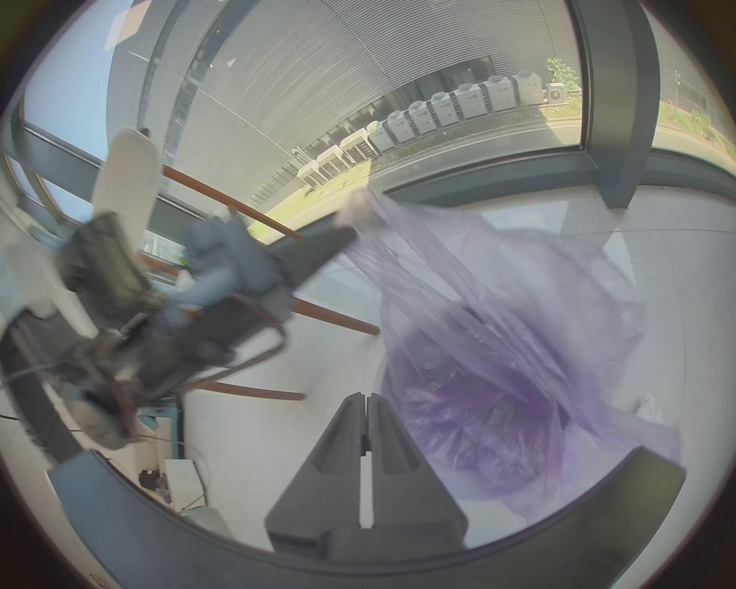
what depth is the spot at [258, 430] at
approximately 0.725 metres
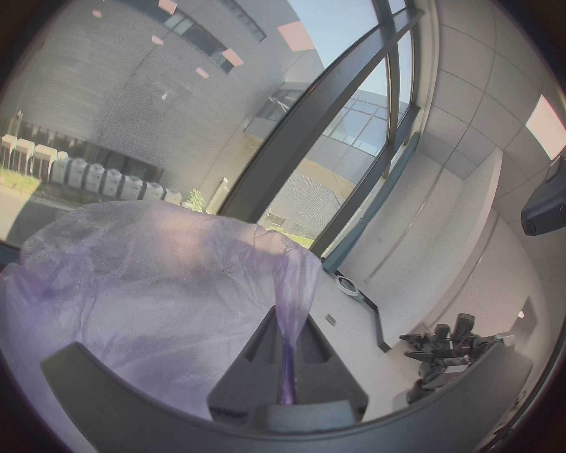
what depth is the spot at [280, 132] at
approximately 0.553 metres
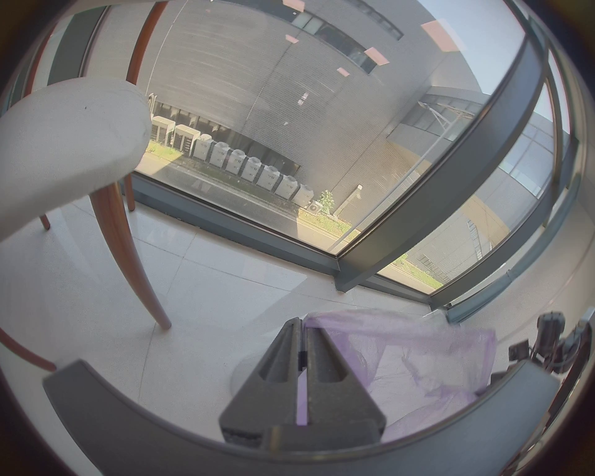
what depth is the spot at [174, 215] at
approximately 0.476 metres
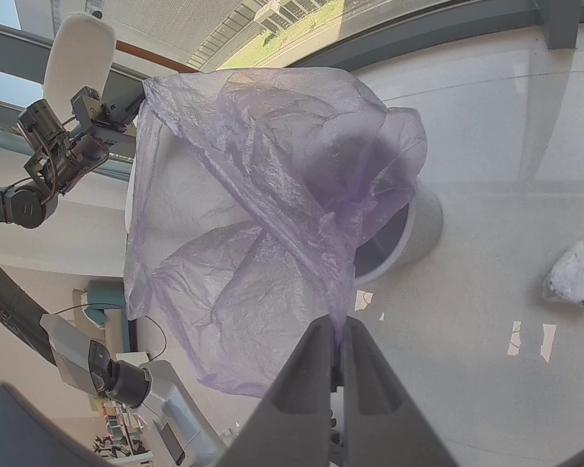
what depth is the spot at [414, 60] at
approximately 0.448 metres
